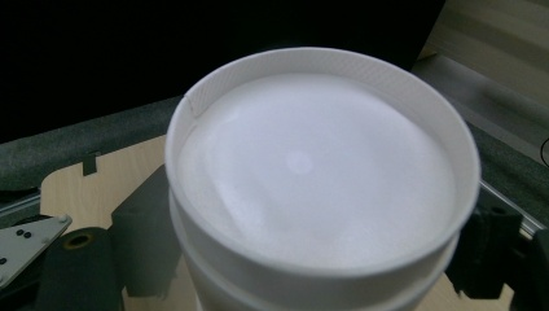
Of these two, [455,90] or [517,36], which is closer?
[517,36]

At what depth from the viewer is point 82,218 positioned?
0.416 metres

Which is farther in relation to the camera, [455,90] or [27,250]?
[455,90]

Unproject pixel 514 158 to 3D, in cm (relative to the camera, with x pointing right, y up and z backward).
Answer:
(128.3, -2.0, -148.8)

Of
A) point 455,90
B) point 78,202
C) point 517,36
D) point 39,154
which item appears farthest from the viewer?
point 455,90

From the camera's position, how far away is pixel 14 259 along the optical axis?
21.3cm

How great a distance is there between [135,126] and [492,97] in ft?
6.733

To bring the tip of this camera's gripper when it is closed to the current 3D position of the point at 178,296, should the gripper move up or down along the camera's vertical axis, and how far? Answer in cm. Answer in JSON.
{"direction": "down", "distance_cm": 16.3}

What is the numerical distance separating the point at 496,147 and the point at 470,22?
68.9cm

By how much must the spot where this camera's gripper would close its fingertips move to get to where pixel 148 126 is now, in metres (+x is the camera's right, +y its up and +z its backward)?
(-0.696, 0.163, -1.421)

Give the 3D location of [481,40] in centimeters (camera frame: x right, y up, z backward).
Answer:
(98.4, 54.3, -132.7)

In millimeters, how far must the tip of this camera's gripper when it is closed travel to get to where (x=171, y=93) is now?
1313

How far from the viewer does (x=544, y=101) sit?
1206 millimetres

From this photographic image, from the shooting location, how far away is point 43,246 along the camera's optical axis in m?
0.224

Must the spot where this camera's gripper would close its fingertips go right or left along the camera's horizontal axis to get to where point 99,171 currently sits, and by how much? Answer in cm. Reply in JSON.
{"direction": "left", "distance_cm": 30.6}

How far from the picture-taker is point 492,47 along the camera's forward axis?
129.4 centimetres

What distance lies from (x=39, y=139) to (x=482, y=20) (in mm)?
2274

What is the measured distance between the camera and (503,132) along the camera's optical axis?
1.503 metres

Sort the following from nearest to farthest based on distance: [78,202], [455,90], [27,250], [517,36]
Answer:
[27,250], [78,202], [517,36], [455,90]

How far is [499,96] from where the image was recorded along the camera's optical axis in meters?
1.642

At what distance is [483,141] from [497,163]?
0.158 metres

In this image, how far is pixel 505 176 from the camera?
1415 mm

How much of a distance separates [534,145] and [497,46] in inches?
21.92

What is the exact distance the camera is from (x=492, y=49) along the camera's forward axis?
1.299 m

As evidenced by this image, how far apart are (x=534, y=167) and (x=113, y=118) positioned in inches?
89.28

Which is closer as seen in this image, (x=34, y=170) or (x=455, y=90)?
(x=34, y=170)

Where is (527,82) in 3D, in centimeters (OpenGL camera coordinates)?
(111.3, 31.9, -122.8)
